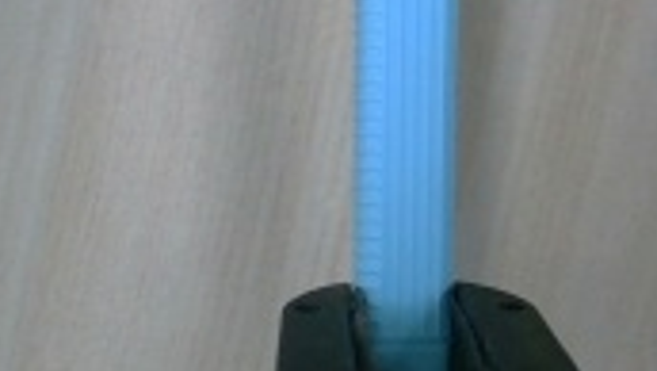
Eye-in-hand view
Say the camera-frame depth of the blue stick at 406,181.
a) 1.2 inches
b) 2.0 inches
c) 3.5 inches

c

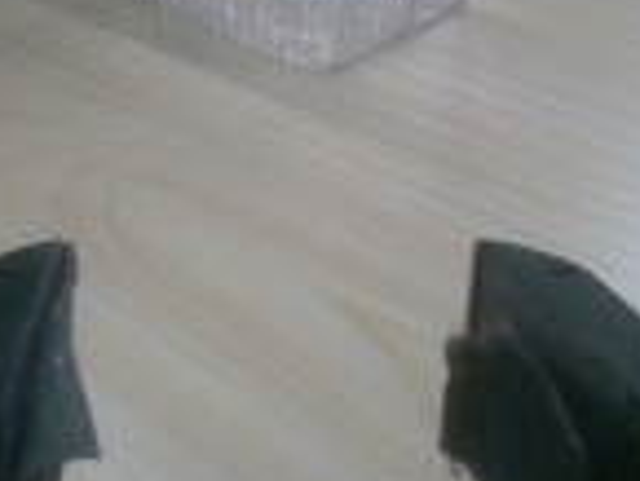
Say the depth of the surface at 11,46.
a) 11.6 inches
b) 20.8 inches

a

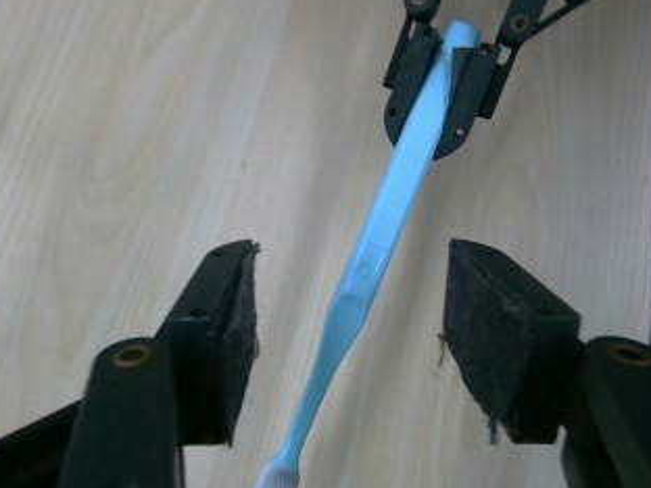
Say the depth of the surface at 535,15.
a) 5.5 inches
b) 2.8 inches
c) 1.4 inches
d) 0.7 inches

a

